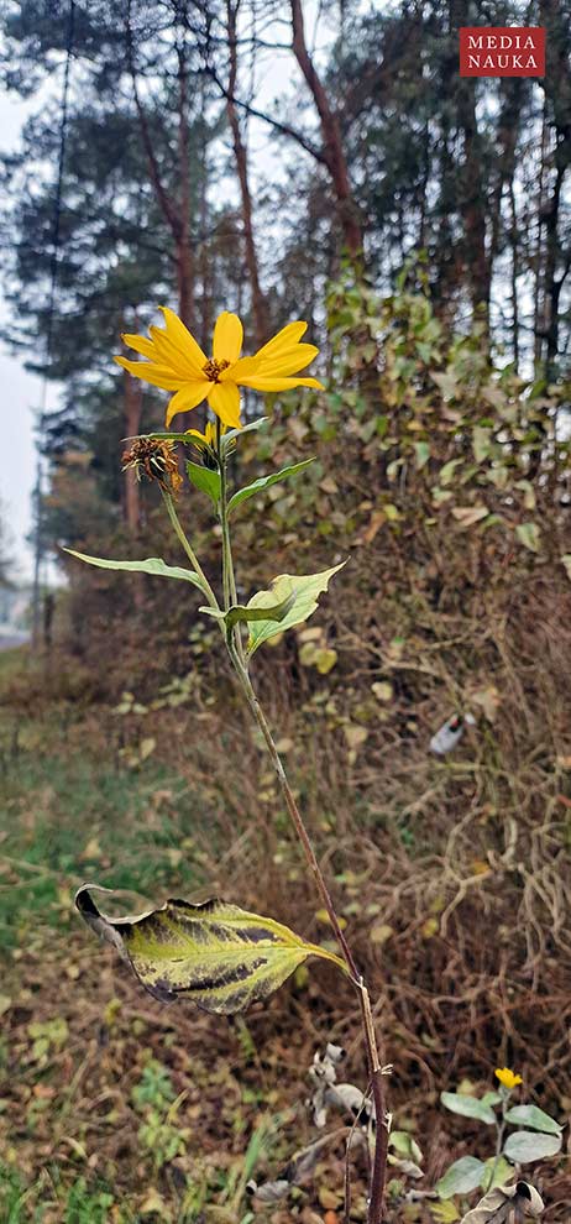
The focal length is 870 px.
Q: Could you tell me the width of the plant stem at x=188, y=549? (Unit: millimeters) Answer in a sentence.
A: The plant stem at x=188, y=549 measures 3 millimetres across.
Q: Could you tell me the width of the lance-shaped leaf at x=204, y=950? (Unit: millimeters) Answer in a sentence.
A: The lance-shaped leaf at x=204, y=950 measures 41 millimetres across.
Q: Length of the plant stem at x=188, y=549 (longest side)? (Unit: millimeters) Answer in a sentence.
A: Along its longest axis, the plant stem at x=188, y=549 measures 50 millimetres.
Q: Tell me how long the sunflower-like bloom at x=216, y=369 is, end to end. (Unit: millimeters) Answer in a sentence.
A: The estimated length of the sunflower-like bloom at x=216, y=369 is 67 millimetres.
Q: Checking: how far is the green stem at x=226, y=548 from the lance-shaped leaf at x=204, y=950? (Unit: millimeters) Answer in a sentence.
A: The estimated distance from the lance-shaped leaf at x=204, y=950 to the green stem at x=226, y=548 is 156 millimetres.
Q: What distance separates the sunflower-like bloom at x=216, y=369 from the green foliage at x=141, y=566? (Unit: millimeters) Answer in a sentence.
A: The estimated distance from the green foliage at x=141, y=566 to the sunflower-like bloom at x=216, y=369 is 76 millimetres.
